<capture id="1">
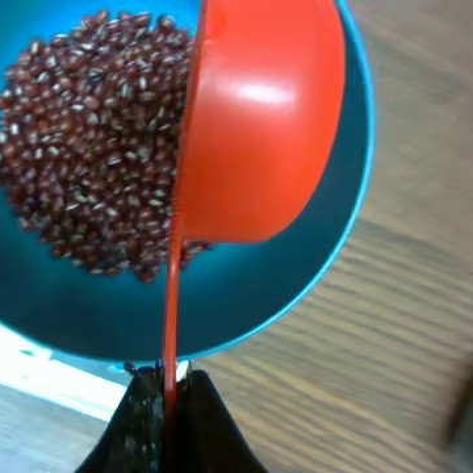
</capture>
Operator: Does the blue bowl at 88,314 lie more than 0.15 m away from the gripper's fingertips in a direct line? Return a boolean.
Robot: false
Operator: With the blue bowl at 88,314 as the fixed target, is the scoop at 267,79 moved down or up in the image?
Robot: down
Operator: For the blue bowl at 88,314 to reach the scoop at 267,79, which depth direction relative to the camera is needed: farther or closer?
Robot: closer
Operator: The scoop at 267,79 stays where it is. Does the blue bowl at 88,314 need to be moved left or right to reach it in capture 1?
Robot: right
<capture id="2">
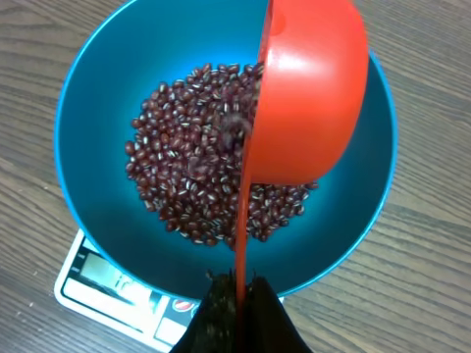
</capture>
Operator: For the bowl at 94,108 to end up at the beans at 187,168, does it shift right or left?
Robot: right
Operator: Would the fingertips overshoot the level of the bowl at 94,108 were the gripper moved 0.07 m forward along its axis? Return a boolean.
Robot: false
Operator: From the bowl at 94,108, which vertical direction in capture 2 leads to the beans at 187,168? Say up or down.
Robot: down
